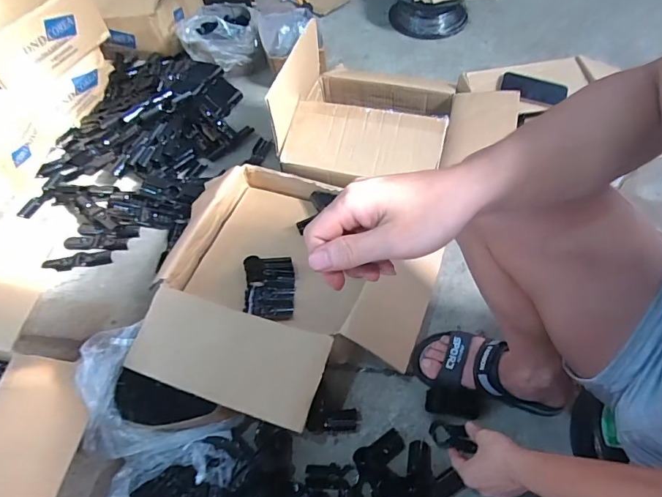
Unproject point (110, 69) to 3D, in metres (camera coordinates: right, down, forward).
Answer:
(-0.575, -0.475, 1.202)

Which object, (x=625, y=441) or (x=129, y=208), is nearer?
(x=625, y=441)

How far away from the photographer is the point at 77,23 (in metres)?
1.070

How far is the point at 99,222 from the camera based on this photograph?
3.145ft

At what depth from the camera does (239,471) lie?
0.645 metres

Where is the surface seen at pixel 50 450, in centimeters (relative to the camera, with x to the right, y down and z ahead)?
(-39.5, 28.9, 65.0)

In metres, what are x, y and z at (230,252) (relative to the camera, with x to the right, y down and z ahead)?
(-0.176, 0.007, 0.785)

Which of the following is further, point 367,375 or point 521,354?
point 367,375

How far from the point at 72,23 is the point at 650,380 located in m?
1.305

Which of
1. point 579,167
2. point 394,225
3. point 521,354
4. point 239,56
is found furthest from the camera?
point 239,56

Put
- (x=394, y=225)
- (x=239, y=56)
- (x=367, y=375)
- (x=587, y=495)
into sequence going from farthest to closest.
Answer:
(x=239, y=56) > (x=367, y=375) > (x=587, y=495) > (x=394, y=225)

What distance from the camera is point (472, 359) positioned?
26.15 inches

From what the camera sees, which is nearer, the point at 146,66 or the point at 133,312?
the point at 133,312

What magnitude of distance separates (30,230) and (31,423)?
0.489m

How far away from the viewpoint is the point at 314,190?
83.5 centimetres

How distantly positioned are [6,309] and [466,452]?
749 mm

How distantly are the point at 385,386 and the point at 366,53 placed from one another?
94.7cm

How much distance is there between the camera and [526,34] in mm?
1275

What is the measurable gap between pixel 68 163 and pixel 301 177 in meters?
0.608

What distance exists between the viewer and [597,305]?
42.1 cm

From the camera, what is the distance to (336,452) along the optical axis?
26.55 inches

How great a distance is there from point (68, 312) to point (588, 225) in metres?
0.907

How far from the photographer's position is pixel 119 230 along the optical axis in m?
0.947
